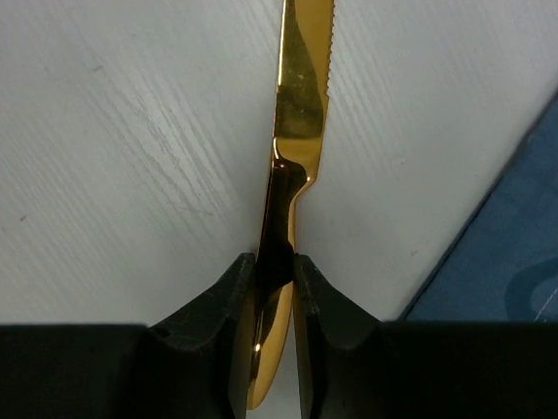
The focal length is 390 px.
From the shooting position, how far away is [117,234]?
0.150 m

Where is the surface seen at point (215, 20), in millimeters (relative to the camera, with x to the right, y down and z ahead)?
(-22, -66, 133)

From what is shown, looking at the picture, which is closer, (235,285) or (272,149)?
(235,285)

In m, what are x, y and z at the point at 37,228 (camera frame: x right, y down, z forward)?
(-0.096, 0.008, 0.149)

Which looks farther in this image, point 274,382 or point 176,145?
point 274,382

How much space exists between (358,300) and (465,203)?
0.187 ft

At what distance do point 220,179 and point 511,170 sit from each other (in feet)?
0.363

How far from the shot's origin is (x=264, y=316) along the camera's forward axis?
0.149 meters

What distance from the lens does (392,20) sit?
0.133 metres

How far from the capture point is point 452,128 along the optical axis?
0.142 m

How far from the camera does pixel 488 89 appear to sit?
139 millimetres

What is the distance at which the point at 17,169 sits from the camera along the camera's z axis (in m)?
0.144

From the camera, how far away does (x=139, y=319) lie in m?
0.159

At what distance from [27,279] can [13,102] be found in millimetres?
70

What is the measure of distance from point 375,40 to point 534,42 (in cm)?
5.7

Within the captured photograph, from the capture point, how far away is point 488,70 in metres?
0.138

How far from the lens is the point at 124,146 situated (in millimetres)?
142

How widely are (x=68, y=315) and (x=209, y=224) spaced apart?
7.2cm

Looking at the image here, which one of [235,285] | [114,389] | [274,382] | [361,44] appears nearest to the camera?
[114,389]

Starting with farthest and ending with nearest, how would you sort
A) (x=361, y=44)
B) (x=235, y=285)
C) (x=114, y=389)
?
(x=361, y=44) > (x=235, y=285) > (x=114, y=389)

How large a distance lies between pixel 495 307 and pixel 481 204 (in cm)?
4.5

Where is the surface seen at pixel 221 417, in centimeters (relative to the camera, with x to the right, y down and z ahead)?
(-1.0, 3.6, 6.5)

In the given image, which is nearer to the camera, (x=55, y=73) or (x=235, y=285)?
(x=235, y=285)
